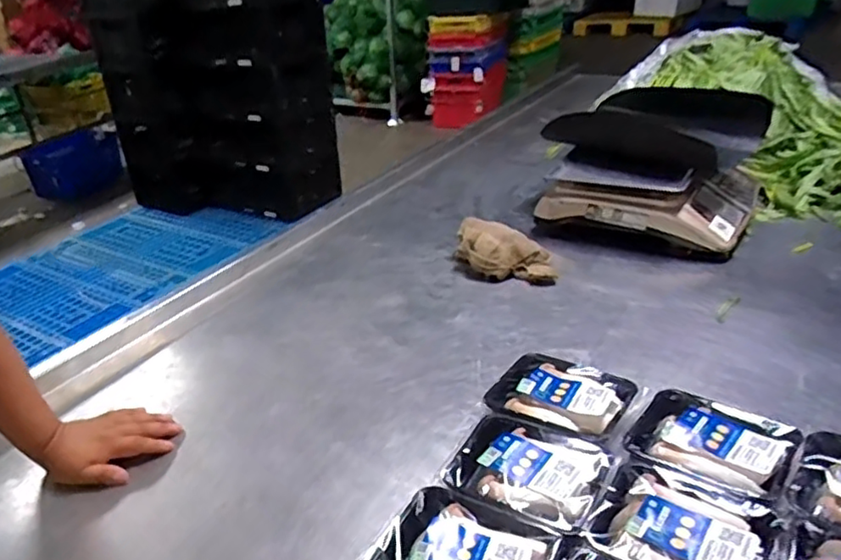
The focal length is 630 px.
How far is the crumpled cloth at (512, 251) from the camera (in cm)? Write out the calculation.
Edges: (453, 254), (558, 275)
Real span ≈ 18.9 cm
Span in pixels = √((558 - 453)² + (275 - 254)²) = 107 px
Distance = focal length · real span / span in pixels = 630 · 18.9 / 107 = 111.3 cm
